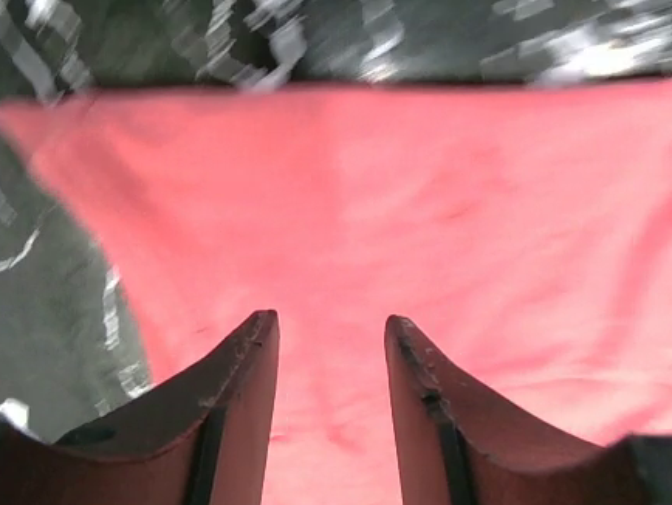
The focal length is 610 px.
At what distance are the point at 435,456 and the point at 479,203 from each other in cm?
13.4

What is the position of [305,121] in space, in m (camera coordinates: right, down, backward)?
(-0.009, -0.040, -0.187)

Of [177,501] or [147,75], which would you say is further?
[147,75]

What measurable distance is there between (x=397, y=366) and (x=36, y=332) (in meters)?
0.14

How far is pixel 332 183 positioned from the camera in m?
0.20

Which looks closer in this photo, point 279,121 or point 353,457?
point 279,121

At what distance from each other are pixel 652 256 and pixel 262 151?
0.15m

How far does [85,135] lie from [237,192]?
0.161ft

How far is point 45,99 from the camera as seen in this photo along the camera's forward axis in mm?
179

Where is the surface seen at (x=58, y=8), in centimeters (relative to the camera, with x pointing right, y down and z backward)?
(-7.9, -6.9, -16.9)

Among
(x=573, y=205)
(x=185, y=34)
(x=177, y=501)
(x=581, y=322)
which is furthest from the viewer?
(x=581, y=322)

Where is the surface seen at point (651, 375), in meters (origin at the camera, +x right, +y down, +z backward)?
(0.127, 0.049, -0.240)

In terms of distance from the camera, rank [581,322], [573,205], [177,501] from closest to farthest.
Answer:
[177,501]
[573,205]
[581,322]

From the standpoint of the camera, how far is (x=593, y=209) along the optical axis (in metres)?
0.21

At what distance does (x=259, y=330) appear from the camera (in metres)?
0.13

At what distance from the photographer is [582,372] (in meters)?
0.24

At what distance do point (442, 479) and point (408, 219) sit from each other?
0.436 ft

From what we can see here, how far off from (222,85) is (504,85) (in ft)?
0.29

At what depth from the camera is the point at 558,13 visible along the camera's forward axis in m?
0.18

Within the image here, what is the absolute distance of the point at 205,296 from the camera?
0.21 m

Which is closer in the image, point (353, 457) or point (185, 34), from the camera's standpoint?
point (185, 34)

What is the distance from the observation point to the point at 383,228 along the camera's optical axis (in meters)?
0.20

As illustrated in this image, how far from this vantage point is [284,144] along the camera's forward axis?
18.8 cm
